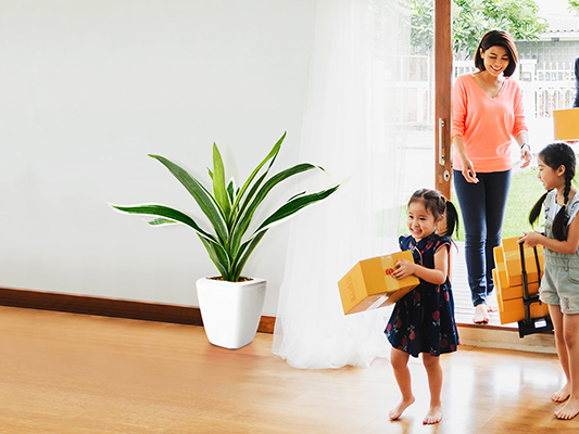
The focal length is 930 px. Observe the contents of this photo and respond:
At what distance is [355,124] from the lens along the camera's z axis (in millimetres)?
3989

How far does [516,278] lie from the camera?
141 inches

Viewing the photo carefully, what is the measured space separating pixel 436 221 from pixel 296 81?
1545 millimetres

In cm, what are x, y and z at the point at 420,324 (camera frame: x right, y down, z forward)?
(43, 35, 304)

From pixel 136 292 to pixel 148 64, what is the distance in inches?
46.7

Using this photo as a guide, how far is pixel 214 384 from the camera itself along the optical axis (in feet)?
11.8

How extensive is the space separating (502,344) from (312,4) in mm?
1746

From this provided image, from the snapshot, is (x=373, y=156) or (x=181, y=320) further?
(x=181, y=320)

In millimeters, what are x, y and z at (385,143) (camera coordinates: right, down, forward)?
(405, -311, 3957)

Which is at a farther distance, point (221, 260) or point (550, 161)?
point (221, 260)

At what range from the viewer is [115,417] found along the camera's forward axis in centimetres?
320

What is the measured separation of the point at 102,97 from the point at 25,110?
518 millimetres

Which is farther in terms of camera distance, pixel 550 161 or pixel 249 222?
pixel 249 222

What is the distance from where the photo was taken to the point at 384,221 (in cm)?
397

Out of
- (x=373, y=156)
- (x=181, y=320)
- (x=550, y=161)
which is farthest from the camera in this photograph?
(x=181, y=320)

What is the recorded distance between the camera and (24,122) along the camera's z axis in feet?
16.6

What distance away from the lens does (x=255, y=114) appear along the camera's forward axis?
447 cm

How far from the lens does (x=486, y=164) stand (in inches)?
174

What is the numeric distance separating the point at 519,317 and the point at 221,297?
1.34 m

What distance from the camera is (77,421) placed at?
124 inches

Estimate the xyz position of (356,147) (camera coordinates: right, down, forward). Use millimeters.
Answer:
(288, -300, 3989)

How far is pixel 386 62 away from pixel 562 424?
1.68 m

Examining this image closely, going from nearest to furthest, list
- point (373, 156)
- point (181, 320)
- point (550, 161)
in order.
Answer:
point (550, 161) → point (373, 156) → point (181, 320)
